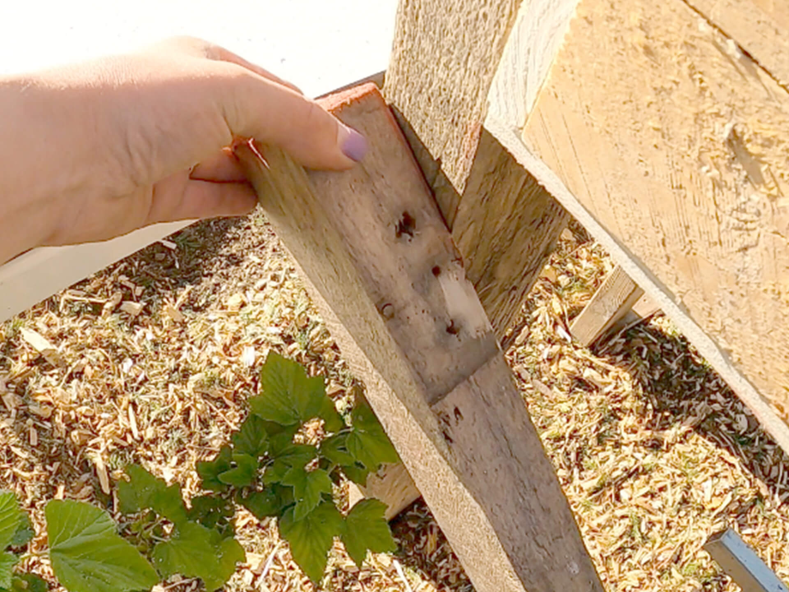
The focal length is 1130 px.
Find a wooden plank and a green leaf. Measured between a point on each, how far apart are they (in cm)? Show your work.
Wooden plank: pixel (606, 307), depth ≈ 141.0 cm
Green leaf: pixel (312, 537), depth ≈ 98.3 cm
Difference in the image plane ≈ 39.0 cm
Depth difference = 141.0 - 98.3 = 42.7 cm
Distance = √(difference in the image plane² + depth difference²) = √(39.0² + 42.7²) = 57.8 cm
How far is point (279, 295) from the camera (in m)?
1.520
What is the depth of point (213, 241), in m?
1.564
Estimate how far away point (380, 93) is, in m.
0.729
